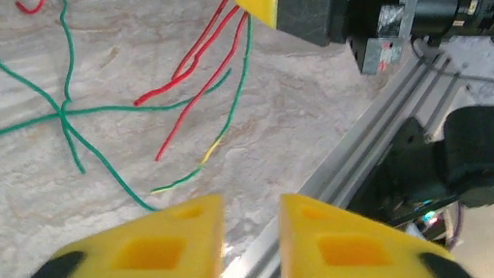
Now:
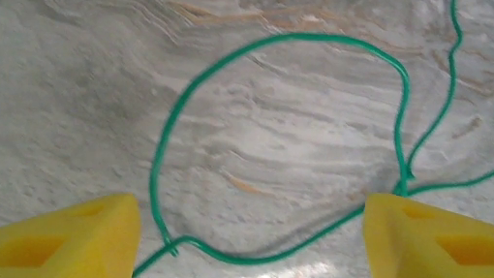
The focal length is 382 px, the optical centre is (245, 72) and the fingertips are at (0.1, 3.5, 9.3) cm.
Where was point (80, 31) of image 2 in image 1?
out of view
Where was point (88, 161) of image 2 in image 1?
out of view
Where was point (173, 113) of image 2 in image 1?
out of view
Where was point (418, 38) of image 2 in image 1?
[39, 16]
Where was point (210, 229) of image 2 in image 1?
out of view
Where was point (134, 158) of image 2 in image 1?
out of view
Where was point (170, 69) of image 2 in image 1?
out of view
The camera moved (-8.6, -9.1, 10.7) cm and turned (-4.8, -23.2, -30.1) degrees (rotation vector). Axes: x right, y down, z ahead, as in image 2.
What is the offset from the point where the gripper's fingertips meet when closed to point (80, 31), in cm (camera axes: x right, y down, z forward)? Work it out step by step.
In image 1: out of view, so can't triangulate
Depth ≈ 15.4 cm
Right of the camera = (x - centre x) · depth / focal length = (80 - 245) · 15.4 / 382 = -6.7 cm
Down from the camera = (y - centre y) · depth / focal length = (31 - 72) · 15.4 / 382 = -1.7 cm
Offset = (right, down, depth) - fingertips = (-6.7, -1.7, 15.4) - (0.1, 3.5, 9.3) = (-6.8, -5.2, 6.1) cm
Is that point where the fingertips would close? no
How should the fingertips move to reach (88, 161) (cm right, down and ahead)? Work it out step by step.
In image 1: out of view, so can't triangulate
Depth ≈ 15.2 cm
Right of the camera = (x - centre x) · depth / focal length = (88 - 245) · 15.2 / 382 = -6.2 cm
Down from the camera = (y - centre y) · depth / focal length = (161 - 72) · 15.2 / 382 = 3.5 cm
Offset = (right, down, depth) - fingertips = (-6.2, 3.5, 15.2) - (0.1, 3.5, 9.3) = (-6.3, 0.0, 5.9) cm
Is that point where the fingertips would close? no
